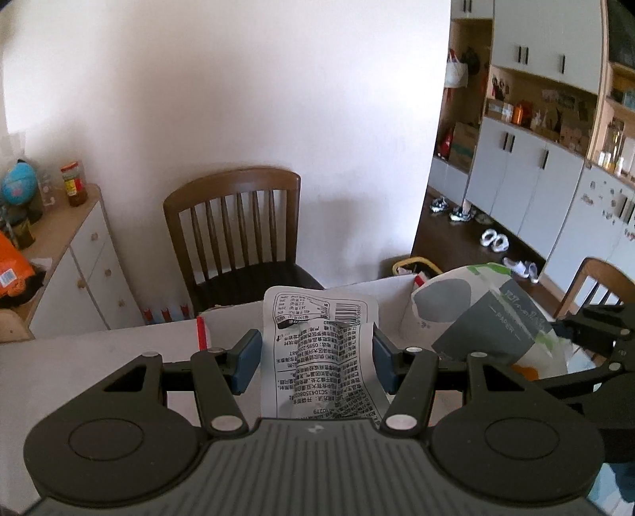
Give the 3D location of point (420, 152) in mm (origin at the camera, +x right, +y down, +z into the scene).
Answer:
(437, -461, 1103)

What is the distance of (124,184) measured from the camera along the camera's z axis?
81.2cm

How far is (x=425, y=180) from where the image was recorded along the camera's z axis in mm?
1197

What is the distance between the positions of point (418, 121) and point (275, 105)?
1.847 feet

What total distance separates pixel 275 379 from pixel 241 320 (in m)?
0.197

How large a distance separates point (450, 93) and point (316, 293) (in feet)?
9.910

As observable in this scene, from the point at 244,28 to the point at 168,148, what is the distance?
0.442 m

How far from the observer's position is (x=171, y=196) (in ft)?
2.532

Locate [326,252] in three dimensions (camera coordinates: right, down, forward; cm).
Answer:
(5.3, -5.3, 125.5)

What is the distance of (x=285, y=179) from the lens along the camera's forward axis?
0.936 metres

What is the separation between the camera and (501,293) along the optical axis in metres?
0.155

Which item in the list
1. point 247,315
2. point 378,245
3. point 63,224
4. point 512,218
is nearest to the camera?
point 247,315

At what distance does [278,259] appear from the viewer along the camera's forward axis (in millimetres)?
1123

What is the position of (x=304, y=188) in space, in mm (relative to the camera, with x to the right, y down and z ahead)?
(-36, -275, 1048)

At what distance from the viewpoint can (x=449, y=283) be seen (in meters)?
0.169

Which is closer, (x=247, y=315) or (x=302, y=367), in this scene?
(x=302, y=367)

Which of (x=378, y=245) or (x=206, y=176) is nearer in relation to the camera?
(x=206, y=176)

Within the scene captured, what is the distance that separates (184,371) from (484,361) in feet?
0.329

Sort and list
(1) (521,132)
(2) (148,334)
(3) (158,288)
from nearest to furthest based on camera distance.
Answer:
(2) (148,334) < (3) (158,288) < (1) (521,132)

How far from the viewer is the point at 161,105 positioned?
71.7 centimetres

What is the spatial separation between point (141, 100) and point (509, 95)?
2.659 m

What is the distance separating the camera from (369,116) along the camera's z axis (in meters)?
0.951

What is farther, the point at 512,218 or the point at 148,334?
the point at 512,218
